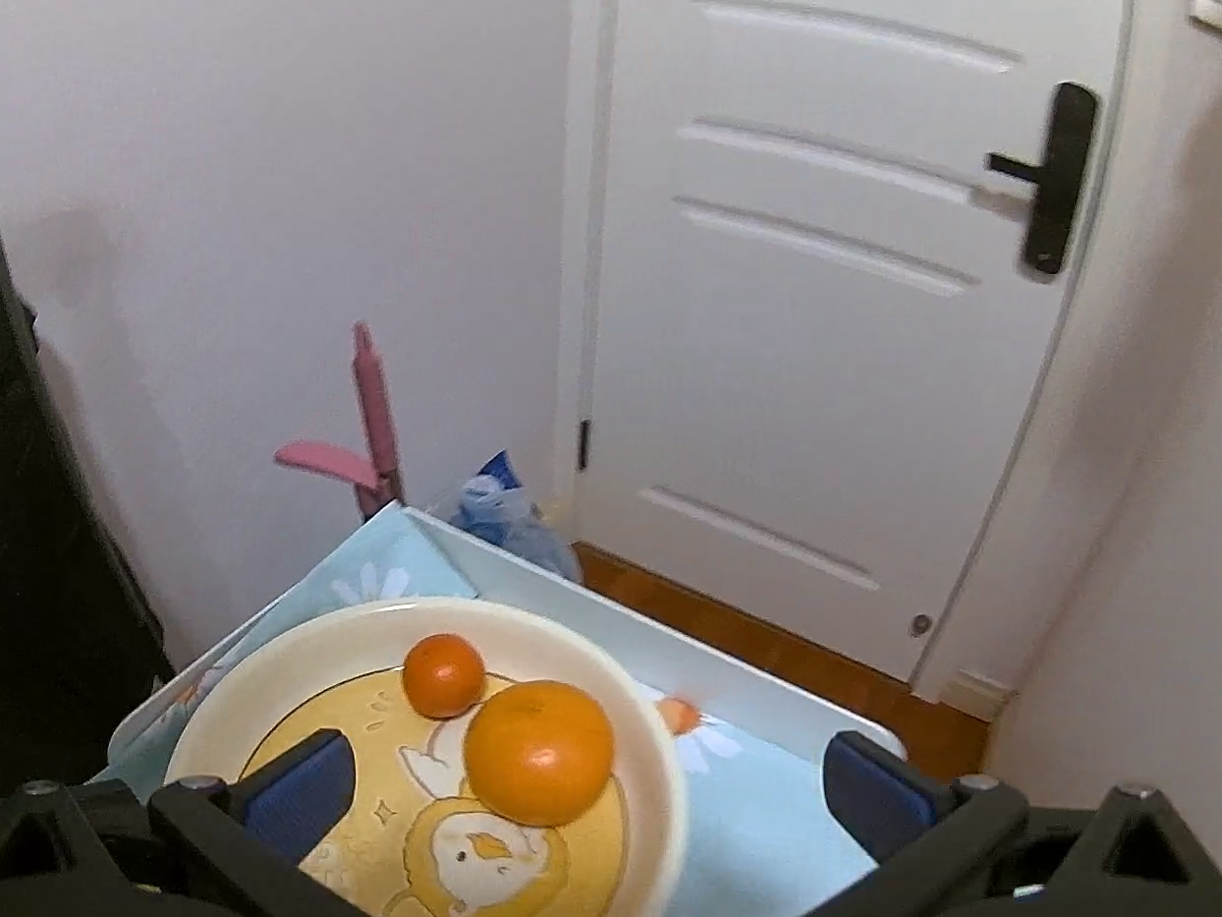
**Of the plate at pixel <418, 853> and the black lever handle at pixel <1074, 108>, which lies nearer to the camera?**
plate

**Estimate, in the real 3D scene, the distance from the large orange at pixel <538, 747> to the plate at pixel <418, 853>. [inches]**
2.7

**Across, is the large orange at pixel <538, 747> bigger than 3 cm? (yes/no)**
Yes

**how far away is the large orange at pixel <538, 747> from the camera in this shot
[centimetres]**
26.1

